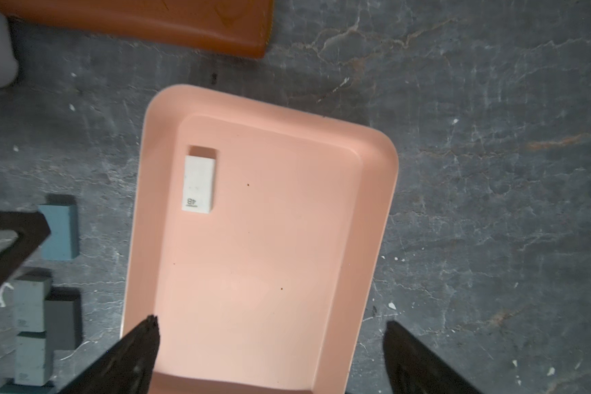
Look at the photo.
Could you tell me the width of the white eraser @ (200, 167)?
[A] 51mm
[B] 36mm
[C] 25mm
C
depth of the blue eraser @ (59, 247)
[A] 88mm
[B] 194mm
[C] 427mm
B
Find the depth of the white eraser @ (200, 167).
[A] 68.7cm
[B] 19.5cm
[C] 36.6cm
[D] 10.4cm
B
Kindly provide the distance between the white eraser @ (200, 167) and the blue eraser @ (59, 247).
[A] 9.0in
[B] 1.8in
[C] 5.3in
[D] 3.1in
C
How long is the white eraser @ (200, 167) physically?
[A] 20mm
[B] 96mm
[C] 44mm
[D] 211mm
C
